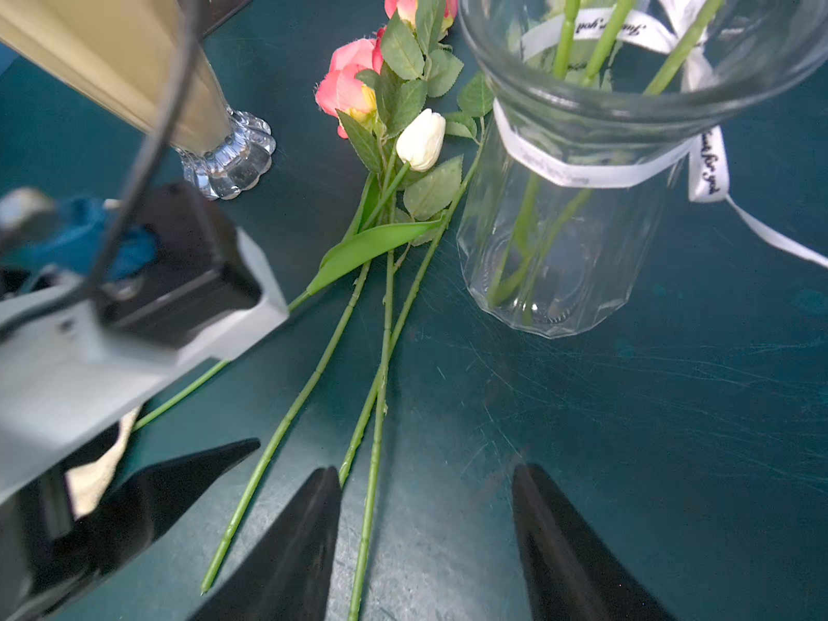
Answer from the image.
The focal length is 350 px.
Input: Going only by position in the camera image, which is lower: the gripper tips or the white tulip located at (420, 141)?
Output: In the camera image, the gripper tips appear lower than the white tulip located at (420, 141).
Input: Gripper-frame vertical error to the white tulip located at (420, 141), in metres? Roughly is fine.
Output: The gripper's vertical error to the white tulip located at (420, 141), expressed in its own frame, is 0.07 m up.
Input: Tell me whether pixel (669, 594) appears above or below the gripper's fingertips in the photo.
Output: In the photo, pixel (669, 594) is below the gripper's fingertips.
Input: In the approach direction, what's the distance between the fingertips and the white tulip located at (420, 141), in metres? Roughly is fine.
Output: In the gripper's forward direction, the gap from the tips to the white tulip located at (420, 141) measures 0.24 m.
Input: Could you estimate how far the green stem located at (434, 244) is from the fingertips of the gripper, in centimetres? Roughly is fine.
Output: The green stem located at (434, 244) sits 20 cm from the gripper's fingertips.
